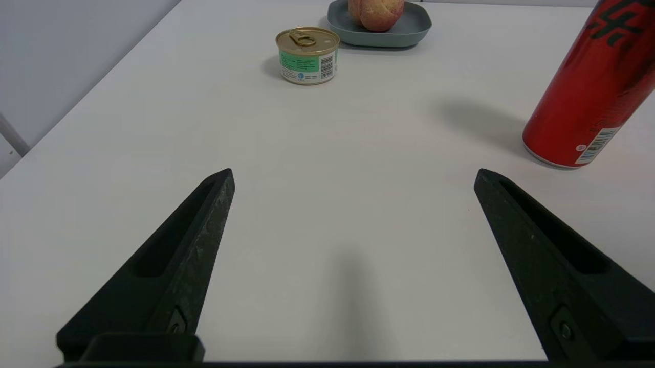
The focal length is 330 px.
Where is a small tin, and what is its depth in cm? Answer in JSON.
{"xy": [308, 55], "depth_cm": 32.2}
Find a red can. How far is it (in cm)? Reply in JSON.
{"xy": [594, 87], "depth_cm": 22.0}
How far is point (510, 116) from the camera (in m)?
0.312
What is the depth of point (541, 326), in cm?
8.5
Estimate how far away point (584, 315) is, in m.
0.071
